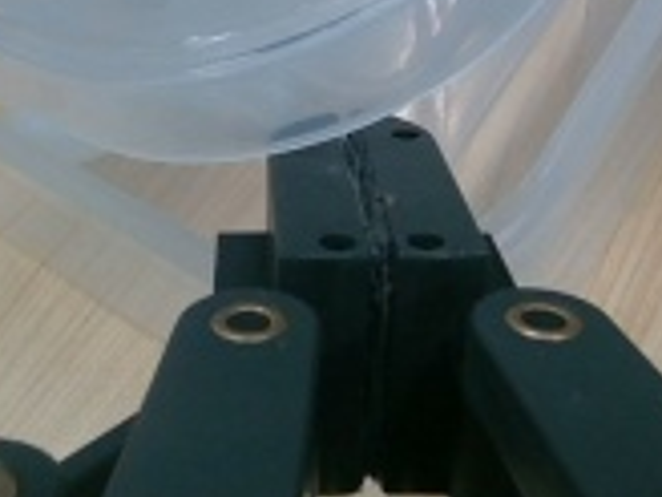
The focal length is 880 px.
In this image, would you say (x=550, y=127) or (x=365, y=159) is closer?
(x=365, y=159)

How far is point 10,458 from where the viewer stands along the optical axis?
6.3 centimetres

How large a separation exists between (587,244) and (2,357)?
155 mm

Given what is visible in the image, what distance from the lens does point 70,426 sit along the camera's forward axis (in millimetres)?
220

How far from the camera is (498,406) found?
0.243 ft

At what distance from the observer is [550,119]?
0.801 feet

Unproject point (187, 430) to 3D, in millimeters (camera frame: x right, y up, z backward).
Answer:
(-11, -13, -65)

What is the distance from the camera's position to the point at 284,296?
0.084 m

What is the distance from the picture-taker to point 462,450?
0.086 metres

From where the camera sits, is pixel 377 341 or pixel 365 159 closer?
pixel 377 341

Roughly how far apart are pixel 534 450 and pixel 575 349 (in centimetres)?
1.3

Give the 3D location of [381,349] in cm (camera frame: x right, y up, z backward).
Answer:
(0.5, -1.0, -9.1)

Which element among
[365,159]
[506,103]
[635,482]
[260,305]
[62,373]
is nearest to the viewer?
[635,482]

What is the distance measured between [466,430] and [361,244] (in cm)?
2.1

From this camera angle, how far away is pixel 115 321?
0.764 feet

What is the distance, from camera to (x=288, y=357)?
0.075m

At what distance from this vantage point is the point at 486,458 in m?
0.081

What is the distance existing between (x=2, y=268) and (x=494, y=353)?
20.3 centimetres

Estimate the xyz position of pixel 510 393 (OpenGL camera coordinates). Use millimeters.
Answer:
(14, -11, -71)

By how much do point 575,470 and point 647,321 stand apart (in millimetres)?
160

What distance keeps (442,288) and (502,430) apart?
0.061 feet

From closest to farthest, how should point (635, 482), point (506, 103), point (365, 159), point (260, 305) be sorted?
point (635, 482) < point (260, 305) < point (365, 159) < point (506, 103)

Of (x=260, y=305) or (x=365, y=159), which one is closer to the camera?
(x=260, y=305)
